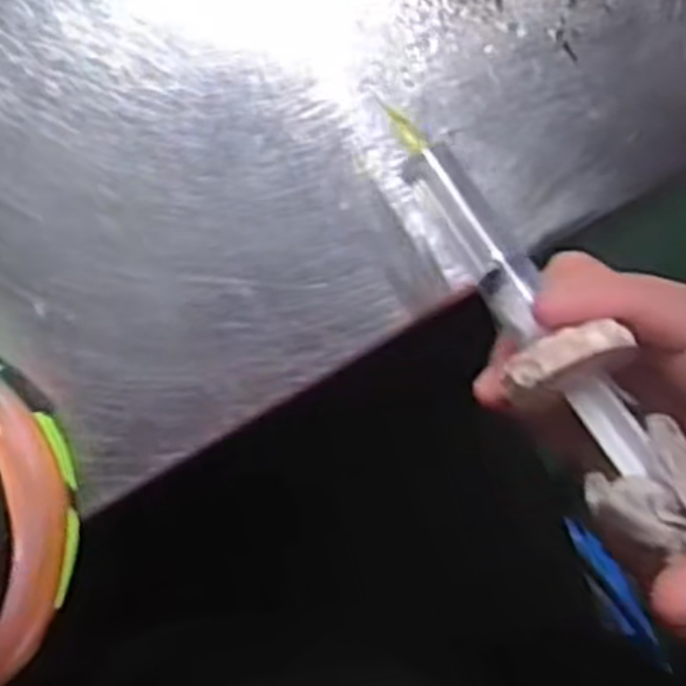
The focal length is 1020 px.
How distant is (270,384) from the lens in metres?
0.355

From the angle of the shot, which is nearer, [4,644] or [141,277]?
[4,644]

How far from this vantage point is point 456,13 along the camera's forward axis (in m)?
0.351

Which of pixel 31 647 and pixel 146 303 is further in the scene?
pixel 146 303

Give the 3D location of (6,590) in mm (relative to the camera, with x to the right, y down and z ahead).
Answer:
(-93, 67, 283)

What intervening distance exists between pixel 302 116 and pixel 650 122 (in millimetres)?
121

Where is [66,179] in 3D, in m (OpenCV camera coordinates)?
(-0.095, -0.056, 0.336)

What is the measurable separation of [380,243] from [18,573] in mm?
154

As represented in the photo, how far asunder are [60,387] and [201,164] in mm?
91

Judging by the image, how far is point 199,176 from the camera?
1.126 feet

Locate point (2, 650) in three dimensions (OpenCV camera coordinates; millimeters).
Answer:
(-93, 82, 282)

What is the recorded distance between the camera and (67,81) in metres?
0.334

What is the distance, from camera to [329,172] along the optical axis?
1.133ft

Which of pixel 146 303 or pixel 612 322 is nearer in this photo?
pixel 612 322

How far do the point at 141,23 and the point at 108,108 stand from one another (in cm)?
3.2

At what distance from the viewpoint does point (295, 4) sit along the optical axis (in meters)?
0.342

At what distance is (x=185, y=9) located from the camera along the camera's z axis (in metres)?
0.336

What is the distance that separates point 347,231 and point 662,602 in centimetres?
15.0

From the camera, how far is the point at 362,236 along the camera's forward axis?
347 mm

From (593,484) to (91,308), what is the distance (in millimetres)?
167

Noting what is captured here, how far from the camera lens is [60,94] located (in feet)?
1.097
